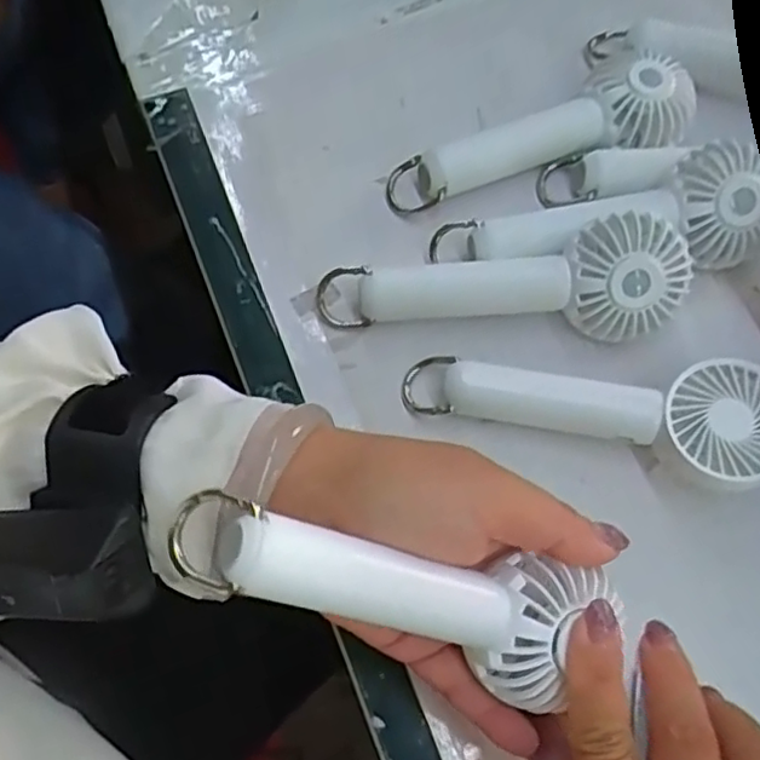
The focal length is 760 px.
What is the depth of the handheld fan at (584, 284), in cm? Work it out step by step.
Edges: (328, 326), (690, 256)
Actual size ≈ 17.0 cm
Size in pixels = √((690 − 328)² + (326 − 256)²) = 369 px
Distance from the camera = focal length × actual size / size in pixels = 760 × 17.0 / 369 = 35.0 cm
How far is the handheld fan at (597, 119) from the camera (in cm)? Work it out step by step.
Edges: (387, 178), (695, 96)
Actual size ≈ 16.2 cm
Size in pixels = √((695 − 387)² + (178 − 96)²) = 319 px
Distance from the camera = focal length × actual size / size in pixels = 760 × 16.2 / 319 = 38.6 cm
